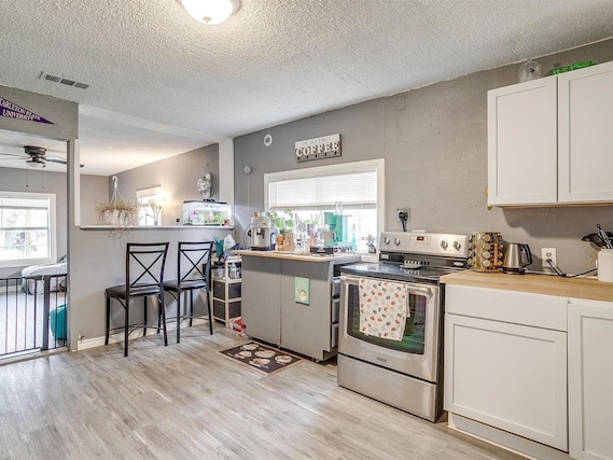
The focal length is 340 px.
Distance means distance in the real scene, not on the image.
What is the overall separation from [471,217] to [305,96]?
1.81 meters

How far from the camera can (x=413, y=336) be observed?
219 centimetres

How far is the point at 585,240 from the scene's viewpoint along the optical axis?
2.16 metres

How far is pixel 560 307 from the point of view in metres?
1.68

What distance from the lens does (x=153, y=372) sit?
2.87m

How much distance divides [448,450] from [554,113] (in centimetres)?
201

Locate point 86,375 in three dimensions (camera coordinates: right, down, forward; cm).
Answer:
(-177, 117, 281)

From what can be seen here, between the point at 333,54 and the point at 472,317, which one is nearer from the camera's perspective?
the point at 472,317

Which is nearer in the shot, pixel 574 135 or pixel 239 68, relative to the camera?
pixel 574 135

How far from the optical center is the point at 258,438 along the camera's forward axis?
197 centimetres

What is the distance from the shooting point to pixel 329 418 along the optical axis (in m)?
2.17

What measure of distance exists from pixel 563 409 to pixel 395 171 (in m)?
2.04

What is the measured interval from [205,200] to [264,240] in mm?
1455

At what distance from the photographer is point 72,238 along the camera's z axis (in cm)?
344

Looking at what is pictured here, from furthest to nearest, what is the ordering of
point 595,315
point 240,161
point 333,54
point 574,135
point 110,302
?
point 240,161 → point 110,302 → point 333,54 → point 574,135 → point 595,315

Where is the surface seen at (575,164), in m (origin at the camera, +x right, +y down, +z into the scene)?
(1.55, -0.38, 1.96)

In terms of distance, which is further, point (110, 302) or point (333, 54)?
point (110, 302)

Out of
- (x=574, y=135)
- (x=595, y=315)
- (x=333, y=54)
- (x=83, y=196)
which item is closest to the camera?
(x=595, y=315)

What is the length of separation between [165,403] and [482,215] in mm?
2634

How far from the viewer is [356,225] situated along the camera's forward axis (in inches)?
137

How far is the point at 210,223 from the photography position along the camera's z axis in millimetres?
4660

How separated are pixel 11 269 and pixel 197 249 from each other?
527 centimetres

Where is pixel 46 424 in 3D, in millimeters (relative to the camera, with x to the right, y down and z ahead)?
(-1577, 1185, 2122)
